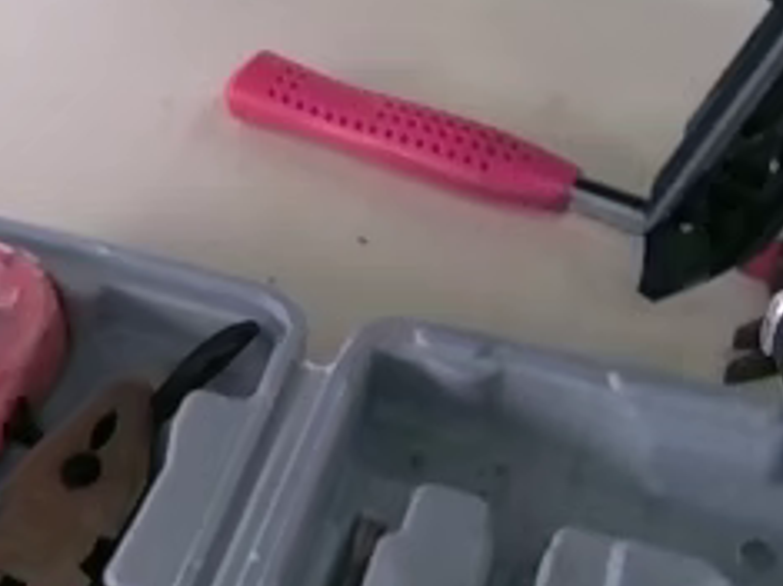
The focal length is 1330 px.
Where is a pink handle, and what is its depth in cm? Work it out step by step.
Pixel: (281, 94)
Edge pixels: (233, 78), (571, 191)
Size in the image = √((571 − 233)² + (191 − 78)²) = 356 px
Real size ≈ 10.0 cm
Depth = focal length × real size ÷ size in the image = 1330 × 10.0 ÷ 356 = 37.4 cm
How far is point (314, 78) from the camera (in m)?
0.379
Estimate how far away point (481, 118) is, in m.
0.381
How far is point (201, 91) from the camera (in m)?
0.393
